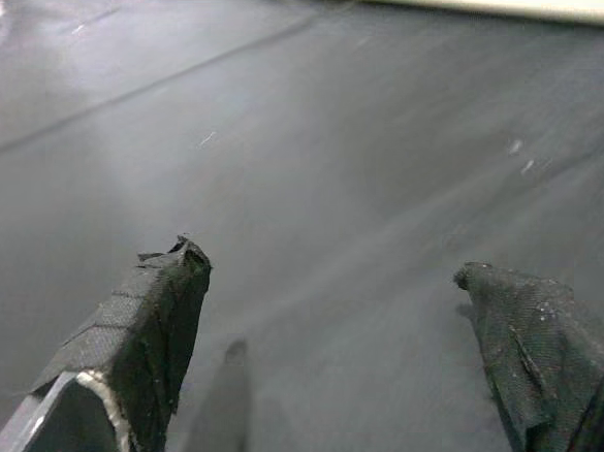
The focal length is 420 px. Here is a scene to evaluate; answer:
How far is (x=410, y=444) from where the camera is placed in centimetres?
10.4

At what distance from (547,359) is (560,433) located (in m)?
0.012

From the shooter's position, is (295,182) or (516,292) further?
(295,182)

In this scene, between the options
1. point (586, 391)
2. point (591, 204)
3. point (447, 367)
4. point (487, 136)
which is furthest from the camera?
point (487, 136)

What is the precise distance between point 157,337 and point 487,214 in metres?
0.119

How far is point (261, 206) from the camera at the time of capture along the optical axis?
0.563 feet

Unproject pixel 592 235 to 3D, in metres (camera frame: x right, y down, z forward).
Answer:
(0.094, 0.003, 0.133)

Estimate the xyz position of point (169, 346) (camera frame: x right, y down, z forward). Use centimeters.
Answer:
(-2.5, 2.3, 7.9)

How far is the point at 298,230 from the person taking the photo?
0.518 feet

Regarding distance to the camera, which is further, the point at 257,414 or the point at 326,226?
the point at 326,226

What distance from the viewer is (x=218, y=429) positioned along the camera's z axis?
4.53 inches

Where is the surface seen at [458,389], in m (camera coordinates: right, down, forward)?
(0.041, 0.043, 0.109)

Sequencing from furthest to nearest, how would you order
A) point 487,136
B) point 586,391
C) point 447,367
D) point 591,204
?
point 487,136 > point 591,204 > point 447,367 > point 586,391

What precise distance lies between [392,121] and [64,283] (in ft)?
0.510

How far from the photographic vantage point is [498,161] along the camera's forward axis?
0.161 metres

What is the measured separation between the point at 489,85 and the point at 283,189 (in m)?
0.111

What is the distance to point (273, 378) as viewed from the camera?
12.2 centimetres

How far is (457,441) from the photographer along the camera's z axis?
0.102 meters

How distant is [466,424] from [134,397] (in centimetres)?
8.0

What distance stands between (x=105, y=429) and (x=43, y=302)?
117 mm

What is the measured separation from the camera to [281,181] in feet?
0.593

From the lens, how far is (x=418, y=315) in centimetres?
12.6
